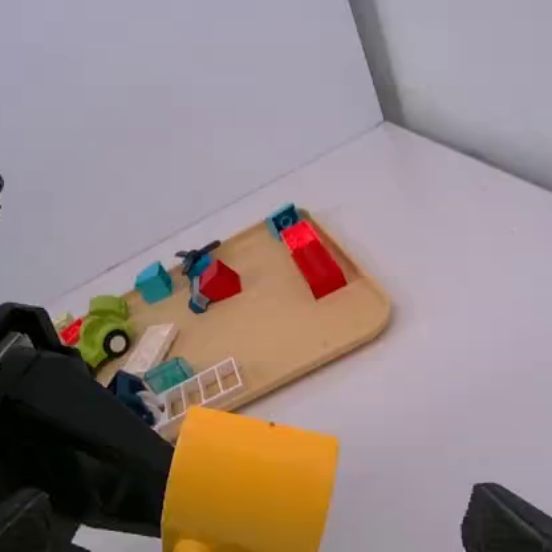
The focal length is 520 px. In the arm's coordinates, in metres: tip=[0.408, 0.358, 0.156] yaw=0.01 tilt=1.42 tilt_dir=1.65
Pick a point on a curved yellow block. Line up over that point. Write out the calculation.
Curved yellow block: pixel (252, 484)
Spot straight below the gripper: (274, 533)
Error right in the image ≈ -0.001 m
Error up in the image ≈ 0.007 m
Image right, in the arm's axes = (cos(yaw), sin(yaw)) = (cos(0.01), sin(0.01)) = (1.000, 0.010)
Image up, in the arm's axes = (-sin(yaw), cos(yaw)) = (-0.010, 1.000)
Move = error right × image right + error up × image up = -0.001 × (1.000, 0.010) + 0.007 × (-0.010, 1.000) = (-0.001, 0.007) m
Goal = tip + move = (0.408, 0.358) + (-0.001, 0.007) = (0.407, 0.365) m
Distance to move = √((-0.001)² + 0.007²) = 0.007 m
Lined up before the move (within 0.02 m)? 0.007 < 0.02, so yes
